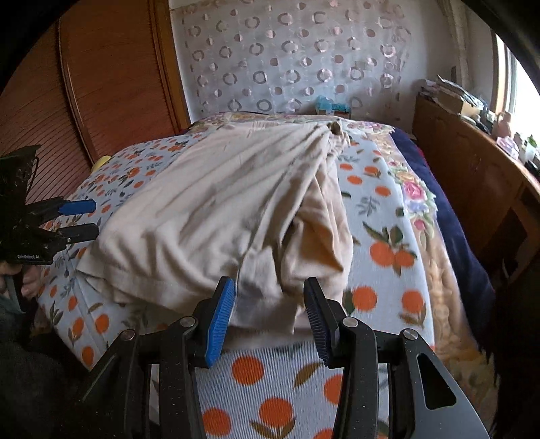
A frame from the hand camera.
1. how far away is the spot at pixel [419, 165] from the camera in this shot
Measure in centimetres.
78.1
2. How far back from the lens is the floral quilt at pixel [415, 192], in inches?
24.6
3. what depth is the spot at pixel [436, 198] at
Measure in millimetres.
606
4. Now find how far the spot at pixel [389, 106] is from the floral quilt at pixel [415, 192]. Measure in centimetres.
152.2
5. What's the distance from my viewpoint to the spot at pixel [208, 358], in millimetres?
62
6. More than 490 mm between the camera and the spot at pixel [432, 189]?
Yes
